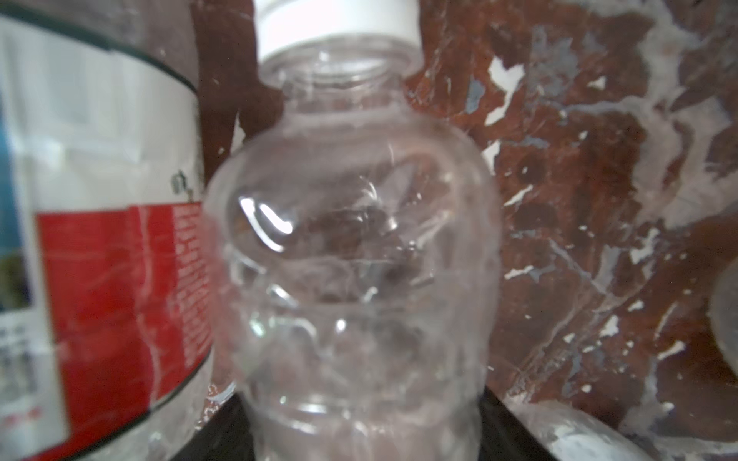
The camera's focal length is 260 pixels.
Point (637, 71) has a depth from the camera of 77 mm.
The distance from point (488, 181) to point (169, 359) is 99 mm.
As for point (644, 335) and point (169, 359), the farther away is point (644, 335).
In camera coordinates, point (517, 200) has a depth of 90 mm.
